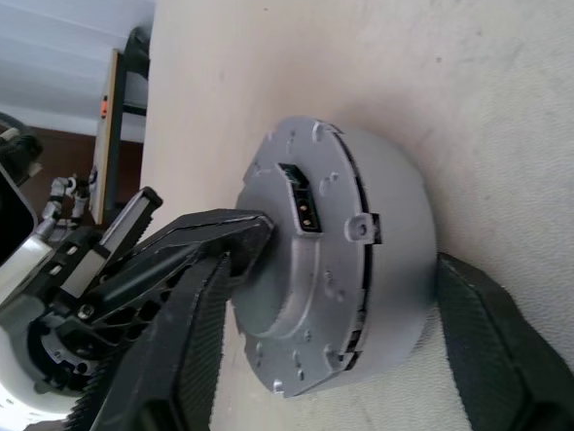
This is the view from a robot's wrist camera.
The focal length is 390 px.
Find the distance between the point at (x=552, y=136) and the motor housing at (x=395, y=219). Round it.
Straight-line distance, the point at (x=552, y=136) to the motor housing at (x=395, y=219): 0.04 metres.

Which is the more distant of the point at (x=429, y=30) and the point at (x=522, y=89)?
Between the point at (x=429, y=30) and the point at (x=522, y=89), the object deeper in the scene is the point at (x=429, y=30).

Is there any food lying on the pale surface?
No, there isn't.

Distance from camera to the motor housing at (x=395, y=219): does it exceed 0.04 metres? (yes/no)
yes

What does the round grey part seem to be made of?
It seems to be made mostly of grey metal.

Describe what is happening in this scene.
A round grey part with a connector on its face sits on a pale, speckled surface, with black gripper fingers on either side of it. At the left, part of a white and black robot arm or similar device comes into view. More equipment and a pale wall can be seen in the background at the upper left.

